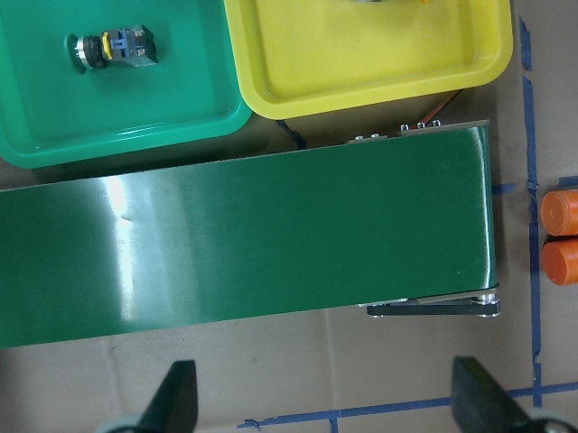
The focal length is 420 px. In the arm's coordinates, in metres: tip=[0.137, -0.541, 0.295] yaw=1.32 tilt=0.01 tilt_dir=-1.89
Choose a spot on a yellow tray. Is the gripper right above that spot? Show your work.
Yellow tray: at (312, 56)
Going straight down, the gripper lands at: (308, 258)
Error right in the picture ≈ 0.009 m
Error up in the picture ≈ 0.195 m
Picture right, in the arm's axes = (cos(yaw), sin(yaw)) = (cos(1.32), sin(1.32)) = (0.248, 0.969)
Picture up, in the arm's axes = (-sin(yaw), cos(yaw)) = (-0.969, 0.248)
Move = error right · picture right + error up · picture up = 0.009 · (0.248, 0.969) + 0.195 · (-0.969, 0.248) = (-0.187, 0.057) m
New position = tip + move = (0.137, -0.541) + (-0.187, 0.057) = (-0.050, -0.484) m
Length of the move = √((-0.187)² + 0.057²) = 0.195 m
Lined up (within 0.02 m)? 0.195 ≥ 0.02, so no
